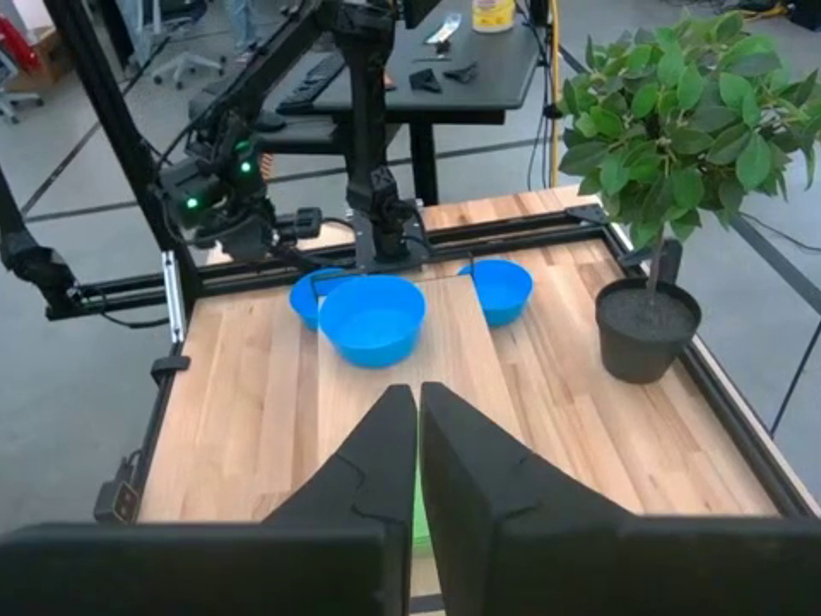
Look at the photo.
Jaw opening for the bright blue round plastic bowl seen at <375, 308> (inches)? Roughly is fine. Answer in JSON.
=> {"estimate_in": 4}
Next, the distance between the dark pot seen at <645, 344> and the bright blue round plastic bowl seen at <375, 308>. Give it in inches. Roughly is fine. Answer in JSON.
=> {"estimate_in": 13}
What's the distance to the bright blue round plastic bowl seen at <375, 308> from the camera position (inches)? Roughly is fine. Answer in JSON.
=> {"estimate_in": 25}
